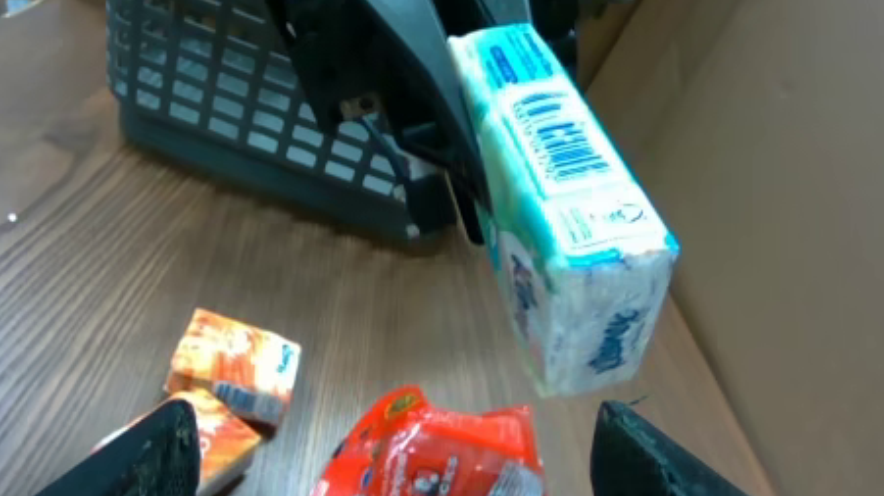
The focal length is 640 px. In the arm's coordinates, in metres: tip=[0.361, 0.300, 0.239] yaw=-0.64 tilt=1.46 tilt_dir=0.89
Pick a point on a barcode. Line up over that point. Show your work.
Barcode: at (549, 114)
Going straight down, the gripper lands: below the image
Offset right in the image ≈ 0.018 m
Offset up in the image ≈ 0.057 m
Image right, in the arm's axes = (cos(yaw), sin(yaw)) = (cos(-0.64), sin(-0.64)) = (0.802, -0.597)
Image up, in the arm's axes = (-sin(yaw), cos(yaw)) = (0.597, 0.802)
Move = offset right × image right + offset up × image up = 0.018 × (0.802, -0.597) + 0.057 × (0.597, 0.802) = (0.048, 0.035) m
Target = tip + move = (0.361, 0.300) + (0.048, 0.035) = (0.409, 0.335) m
Length of the move = √(0.048² + 0.035²) = 0.059 m
Lined up before the move (within 0.02 m)? 0.059 ≥ 0.02, so no
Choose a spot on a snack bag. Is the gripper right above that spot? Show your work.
Snack bag: at (432, 475)
Going straight down, the gripper lands: below the image
Offset right in the image ≈ 0.098 m
Offset up in the image ≈ 0.149 m
Image right, in the arm's axes = (cos(yaw), sin(yaw)) = (cos(-0.64), sin(-0.64)) = (0.802, -0.597)
Image up, in the arm's axes = (-sin(yaw), cos(yaw)) = (0.597, 0.802)
Move = offset right × image right + offset up × image up = 0.098 × (0.802, -0.597) + 0.149 × (0.597, 0.802) = (0.168, 0.061) m
Target = tip + move = (0.361, 0.300) + (0.168, 0.061) = (0.529, 0.361) m
Length of the move = √(0.168² + 0.061²) = 0.179 m
Lined up (within 0.02 m)? 0.179 ≥ 0.02, so no
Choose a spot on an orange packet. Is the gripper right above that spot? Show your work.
Orange packet: at (228, 436)
Going straight down, the gripper lands: below the image
Offset right in the image ≈ -0.009 m
Offset up in the image ≈ 0.156 m
Image right, in the arm's axes = (cos(yaw), sin(yaw)) = (cos(-0.64), sin(-0.64)) = (0.802, -0.597)
Image up, in the arm's axes = (-sin(yaw), cos(yaw)) = (0.597, 0.802)
Move = offset right × image right + offset up × image up = -0.009 × (0.802, -0.597) + 0.156 × (0.597, 0.802) = (0.086, 0.130) m
Target = tip + move = (0.361, 0.300) + (0.086, 0.130) = (0.447, 0.430) m
Length of the move = √(0.086² + 0.130²) = 0.156 m
Lined up (within 0.02 m)? 0.156 ≥ 0.02, so no
